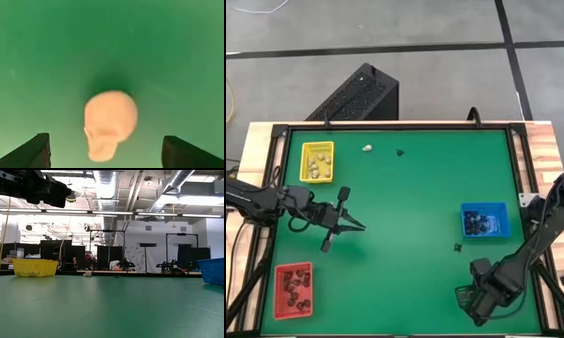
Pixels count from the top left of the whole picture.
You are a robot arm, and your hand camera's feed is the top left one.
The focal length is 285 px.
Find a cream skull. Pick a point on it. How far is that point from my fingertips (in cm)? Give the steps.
Where the fingertips would meet: pixel (110, 146), depth ≈ 10.9 cm
Cream skull: pixel (110, 124), depth ≈ 11.6 cm
Forward = object depth - fingertip depth = 11.6 - 10.9 = 0.7 cm
Right of the fingertips ≈ 0.1 cm
Down from the fingertips ≈ -0.8 cm
Total distance = √(forward² + right² + down²) = √(0.7² + 0.1² + (-0.8)²) = 1.1 cm
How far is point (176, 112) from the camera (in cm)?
13.0
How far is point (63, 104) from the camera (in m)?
0.129
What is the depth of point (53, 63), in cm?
12.0
